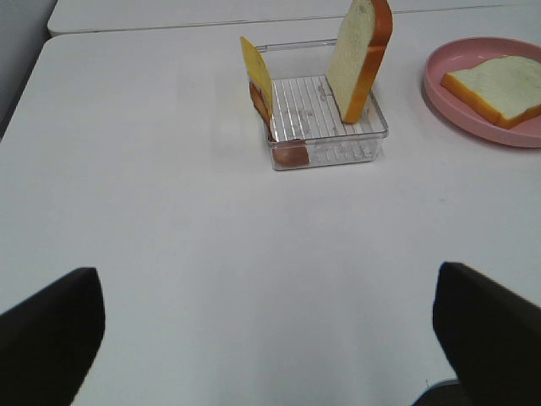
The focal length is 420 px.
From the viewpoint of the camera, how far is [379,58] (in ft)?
1.519

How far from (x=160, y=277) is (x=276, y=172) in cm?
17.2

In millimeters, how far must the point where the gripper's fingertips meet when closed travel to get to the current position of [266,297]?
269

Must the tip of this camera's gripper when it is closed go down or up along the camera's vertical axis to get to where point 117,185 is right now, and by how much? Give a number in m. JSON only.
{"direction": "up", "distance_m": 0.030}

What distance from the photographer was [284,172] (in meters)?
0.479

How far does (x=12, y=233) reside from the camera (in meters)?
0.428

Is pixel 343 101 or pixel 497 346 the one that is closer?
pixel 497 346

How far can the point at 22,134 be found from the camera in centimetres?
52.4

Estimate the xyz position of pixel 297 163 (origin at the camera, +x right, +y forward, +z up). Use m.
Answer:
(0.032, 0.479, 0.024)

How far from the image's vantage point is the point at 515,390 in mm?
87

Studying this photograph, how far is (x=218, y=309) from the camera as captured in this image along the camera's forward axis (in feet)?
1.225

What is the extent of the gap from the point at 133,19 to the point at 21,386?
2.345 feet

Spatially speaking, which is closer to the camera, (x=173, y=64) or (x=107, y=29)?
(x=173, y=64)

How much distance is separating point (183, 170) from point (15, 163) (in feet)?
0.647

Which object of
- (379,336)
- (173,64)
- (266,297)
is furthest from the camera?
(173,64)

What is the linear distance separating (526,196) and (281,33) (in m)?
0.422

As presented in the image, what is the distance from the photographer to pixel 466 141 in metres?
0.510

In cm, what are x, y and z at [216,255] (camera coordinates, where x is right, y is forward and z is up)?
(-5.1, 41.0, -6.9)

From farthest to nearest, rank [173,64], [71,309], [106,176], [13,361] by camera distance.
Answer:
1. [173,64]
2. [106,176]
3. [71,309]
4. [13,361]

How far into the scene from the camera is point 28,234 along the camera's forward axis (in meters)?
0.427

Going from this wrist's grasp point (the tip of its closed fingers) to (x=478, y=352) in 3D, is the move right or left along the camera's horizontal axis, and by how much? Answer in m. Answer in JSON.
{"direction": "right", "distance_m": 0.050}

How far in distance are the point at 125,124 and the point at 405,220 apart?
1.173 feet

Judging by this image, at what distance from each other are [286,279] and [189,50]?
0.412 m

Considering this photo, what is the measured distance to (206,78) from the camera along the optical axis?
598 millimetres

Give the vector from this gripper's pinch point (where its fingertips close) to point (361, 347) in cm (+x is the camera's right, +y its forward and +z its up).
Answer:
(7.7, 23.0, -10.4)

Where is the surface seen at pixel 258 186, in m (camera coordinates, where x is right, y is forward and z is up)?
(-0.012, 0.466, -0.002)

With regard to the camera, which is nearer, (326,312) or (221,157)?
(326,312)
